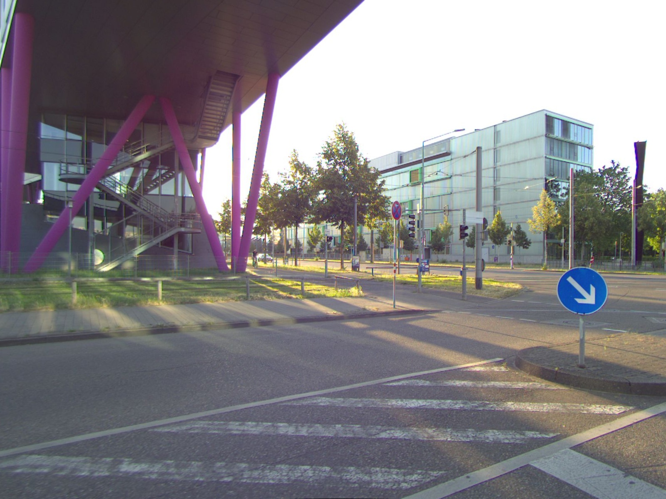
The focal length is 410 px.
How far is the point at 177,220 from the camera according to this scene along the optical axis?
33201 millimetres

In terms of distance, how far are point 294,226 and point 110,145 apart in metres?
23.5

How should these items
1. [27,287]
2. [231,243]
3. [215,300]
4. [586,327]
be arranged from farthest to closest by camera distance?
[231,243] → [27,287] → [215,300] → [586,327]

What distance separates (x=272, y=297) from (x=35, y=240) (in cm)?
2593

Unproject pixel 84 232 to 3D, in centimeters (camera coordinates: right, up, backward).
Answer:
(-1946, 131, -3261)

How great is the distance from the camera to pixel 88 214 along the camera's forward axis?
94.6 ft

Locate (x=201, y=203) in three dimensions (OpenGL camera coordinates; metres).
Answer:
(-9.64, 3.27, -30.44)

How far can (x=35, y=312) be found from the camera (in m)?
9.83

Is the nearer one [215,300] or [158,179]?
[215,300]

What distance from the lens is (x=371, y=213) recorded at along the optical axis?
1588 inches

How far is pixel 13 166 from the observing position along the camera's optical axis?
854 inches

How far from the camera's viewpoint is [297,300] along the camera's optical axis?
42.5 ft

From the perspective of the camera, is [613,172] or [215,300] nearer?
[215,300]

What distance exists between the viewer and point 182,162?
29845 millimetres

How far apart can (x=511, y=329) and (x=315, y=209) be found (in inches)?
1200

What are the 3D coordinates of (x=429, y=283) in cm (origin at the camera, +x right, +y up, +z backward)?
(487, -167, -2051)

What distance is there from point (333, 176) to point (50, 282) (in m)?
22.8

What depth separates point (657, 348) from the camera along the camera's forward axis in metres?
6.08

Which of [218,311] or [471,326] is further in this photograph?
[218,311]

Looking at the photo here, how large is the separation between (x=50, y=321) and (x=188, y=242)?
27.2 metres

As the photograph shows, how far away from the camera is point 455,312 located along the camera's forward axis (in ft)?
38.5

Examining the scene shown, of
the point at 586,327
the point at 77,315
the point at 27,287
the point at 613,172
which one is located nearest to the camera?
the point at 586,327

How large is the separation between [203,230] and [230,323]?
29788 millimetres
